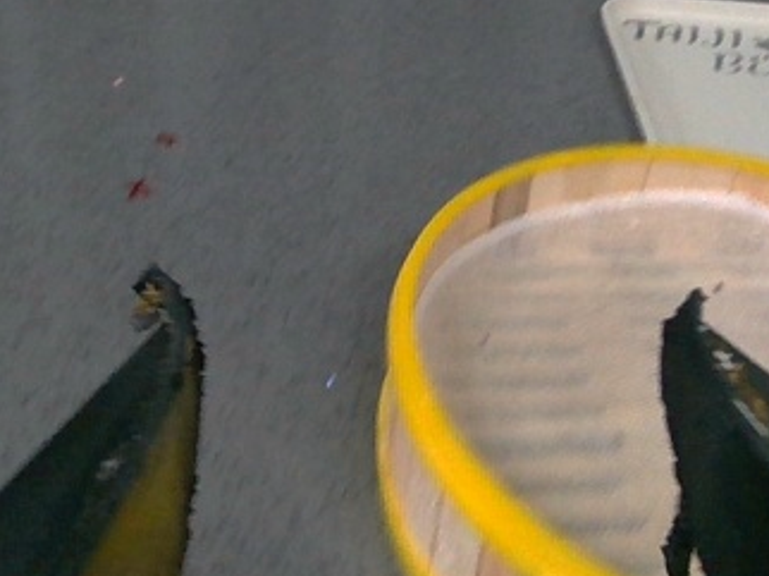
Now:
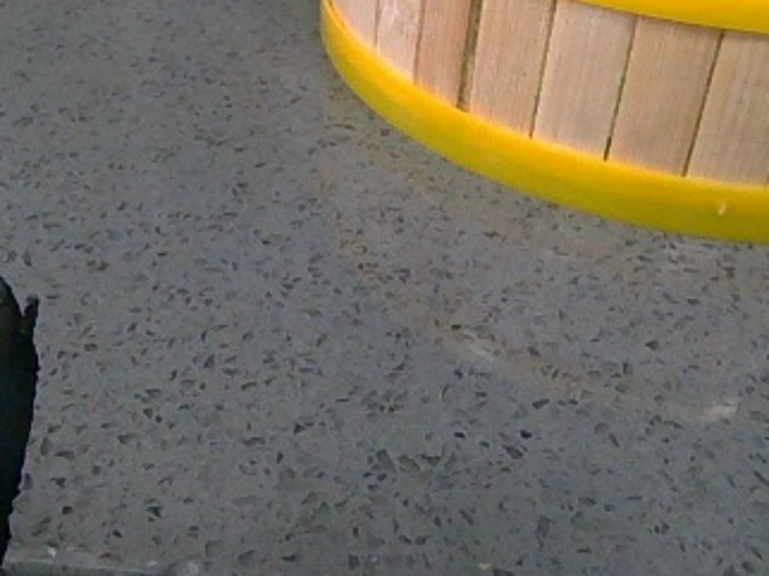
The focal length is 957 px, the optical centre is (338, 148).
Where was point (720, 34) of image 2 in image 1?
out of view
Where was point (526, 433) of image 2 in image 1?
out of view
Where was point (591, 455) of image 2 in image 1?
out of view
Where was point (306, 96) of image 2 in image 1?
out of view
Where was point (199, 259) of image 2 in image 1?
out of view
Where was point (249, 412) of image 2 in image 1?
out of view
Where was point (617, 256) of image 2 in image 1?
out of view
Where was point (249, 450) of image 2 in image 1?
out of view
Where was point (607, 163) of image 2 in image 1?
out of view
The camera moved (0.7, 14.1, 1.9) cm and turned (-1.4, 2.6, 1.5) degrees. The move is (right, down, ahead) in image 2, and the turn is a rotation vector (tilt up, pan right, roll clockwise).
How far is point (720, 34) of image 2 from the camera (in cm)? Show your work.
Match in image 1: out of view, so can't triangulate
Depth by eye ~ 19.5 cm
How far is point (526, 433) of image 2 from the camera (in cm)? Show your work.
Match in image 1: out of view, so can't triangulate
Depth by eye ~ 17.1 cm
